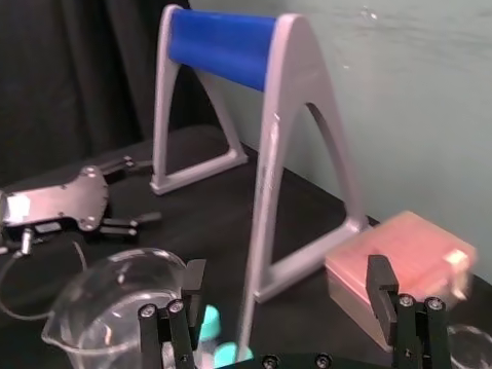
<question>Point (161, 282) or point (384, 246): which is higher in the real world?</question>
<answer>Point (161, 282) is higher.</answer>
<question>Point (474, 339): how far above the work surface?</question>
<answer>Its height is 1.7 inches.</answer>
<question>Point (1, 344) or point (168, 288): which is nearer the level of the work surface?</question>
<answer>Point (1, 344) is lower.</answer>
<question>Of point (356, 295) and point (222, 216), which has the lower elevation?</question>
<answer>Point (222, 216) is lower.</answer>
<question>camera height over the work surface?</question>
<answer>It's 12.8 inches up.</answer>
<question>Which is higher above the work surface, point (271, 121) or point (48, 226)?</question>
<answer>It's point (271, 121).</answer>
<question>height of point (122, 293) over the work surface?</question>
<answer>Its height is 3.7 inches.</answer>
